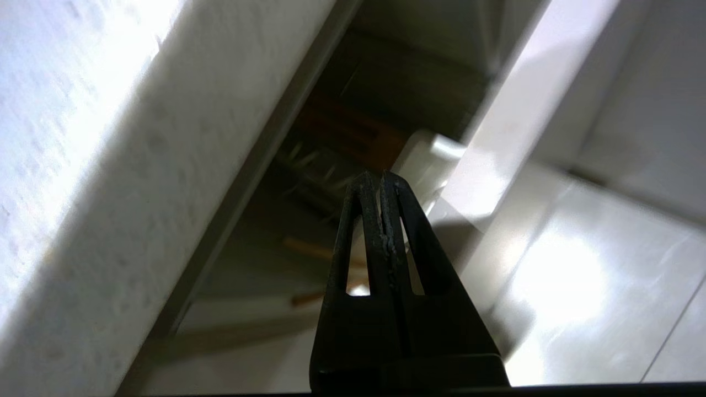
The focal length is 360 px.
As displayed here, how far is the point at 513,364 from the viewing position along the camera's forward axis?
812 mm

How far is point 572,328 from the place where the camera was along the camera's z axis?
0.759 meters

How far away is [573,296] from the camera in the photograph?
0.767 metres

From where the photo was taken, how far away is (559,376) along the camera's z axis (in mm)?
765

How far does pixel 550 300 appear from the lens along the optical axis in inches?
31.05

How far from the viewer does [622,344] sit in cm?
71.3
